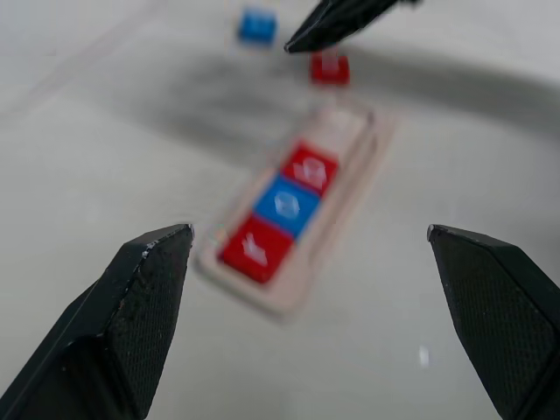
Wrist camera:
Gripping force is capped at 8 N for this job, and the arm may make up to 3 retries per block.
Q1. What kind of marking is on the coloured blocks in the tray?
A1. White letter-like symbols

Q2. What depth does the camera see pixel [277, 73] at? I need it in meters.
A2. 0.279 metres

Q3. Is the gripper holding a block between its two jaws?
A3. No, there is nothing between the jaws.

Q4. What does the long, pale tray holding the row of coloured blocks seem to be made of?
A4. Light wood

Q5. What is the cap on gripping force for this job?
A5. 8 N

